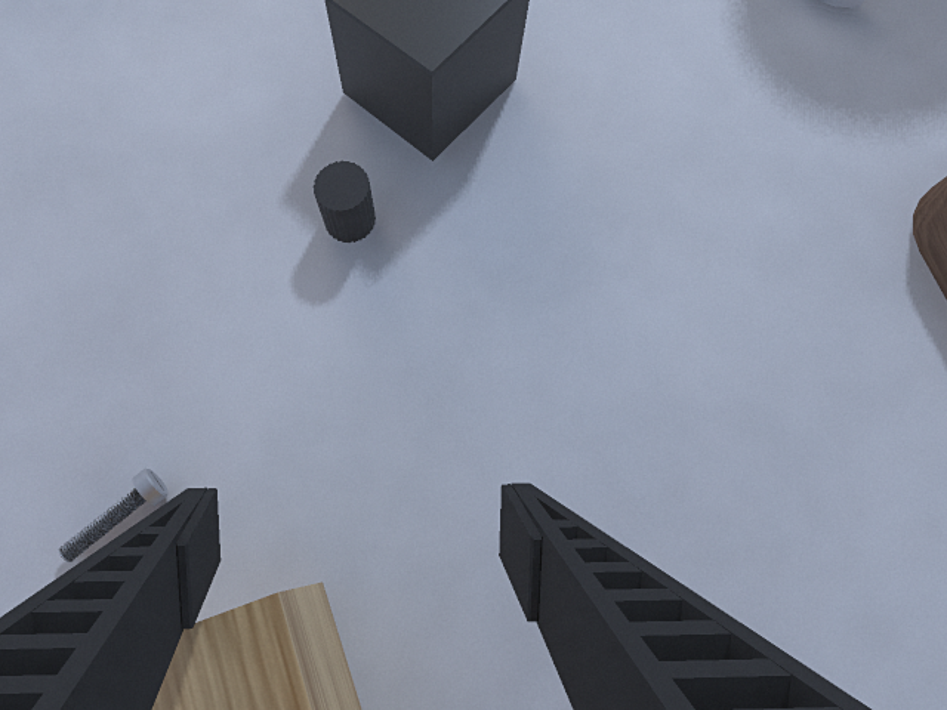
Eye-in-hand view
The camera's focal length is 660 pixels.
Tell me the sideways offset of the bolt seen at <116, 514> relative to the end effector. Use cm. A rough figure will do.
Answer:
left: 8 centimeters
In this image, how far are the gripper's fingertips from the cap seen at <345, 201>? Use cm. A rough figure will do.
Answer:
11 centimeters
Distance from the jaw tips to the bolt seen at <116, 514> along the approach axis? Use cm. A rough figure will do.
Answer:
5 centimeters
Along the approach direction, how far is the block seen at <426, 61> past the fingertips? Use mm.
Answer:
69 millimeters
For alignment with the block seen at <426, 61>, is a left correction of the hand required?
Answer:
nope
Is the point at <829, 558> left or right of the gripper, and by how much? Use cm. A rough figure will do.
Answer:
right: 14 centimeters
